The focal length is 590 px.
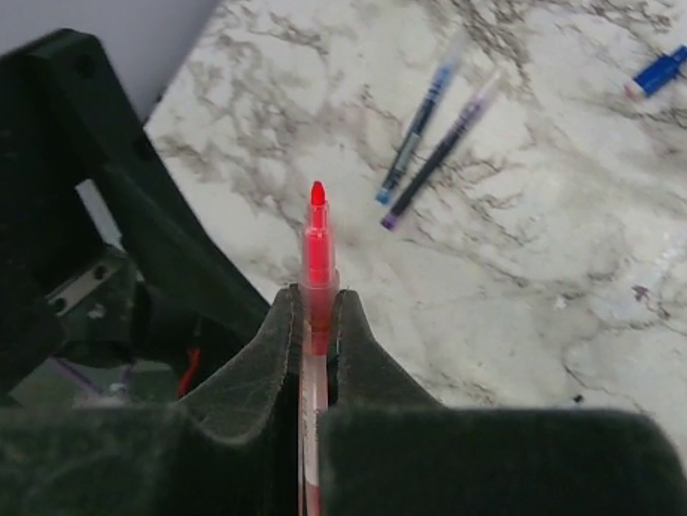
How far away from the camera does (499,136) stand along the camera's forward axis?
0.404m

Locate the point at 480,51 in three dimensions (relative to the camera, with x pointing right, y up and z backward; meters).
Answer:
(0.102, 0.154, -0.425)

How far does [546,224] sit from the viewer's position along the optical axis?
373 mm

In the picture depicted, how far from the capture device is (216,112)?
58.9 centimetres

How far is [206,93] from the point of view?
1.985ft

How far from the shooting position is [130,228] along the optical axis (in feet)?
0.693

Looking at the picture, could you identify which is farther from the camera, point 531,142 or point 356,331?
point 531,142

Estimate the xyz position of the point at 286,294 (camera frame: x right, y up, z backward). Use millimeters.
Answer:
(-13, -9, -140)

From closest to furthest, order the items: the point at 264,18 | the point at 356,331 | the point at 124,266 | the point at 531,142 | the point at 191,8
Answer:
1. the point at 356,331
2. the point at 124,266
3. the point at 531,142
4. the point at 264,18
5. the point at 191,8

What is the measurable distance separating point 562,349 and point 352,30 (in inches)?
12.63

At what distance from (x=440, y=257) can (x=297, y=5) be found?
0.302 m

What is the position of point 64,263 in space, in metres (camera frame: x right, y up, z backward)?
(-0.105, -0.002, -0.220)

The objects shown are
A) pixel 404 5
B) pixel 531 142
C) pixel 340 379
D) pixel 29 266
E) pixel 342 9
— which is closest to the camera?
pixel 340 379

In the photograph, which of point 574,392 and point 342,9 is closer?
point 574,392

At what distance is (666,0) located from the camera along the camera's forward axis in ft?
1.162

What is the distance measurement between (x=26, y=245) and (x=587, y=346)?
0.975 ft

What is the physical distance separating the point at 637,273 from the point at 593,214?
0.146ft

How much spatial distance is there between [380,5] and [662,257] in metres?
0.309

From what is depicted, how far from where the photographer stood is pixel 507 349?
1.223 ft

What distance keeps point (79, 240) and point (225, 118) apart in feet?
1.251

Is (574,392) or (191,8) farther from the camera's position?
(191,8)

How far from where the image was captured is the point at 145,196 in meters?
0.195

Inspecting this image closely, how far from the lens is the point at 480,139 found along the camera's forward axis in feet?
1.350
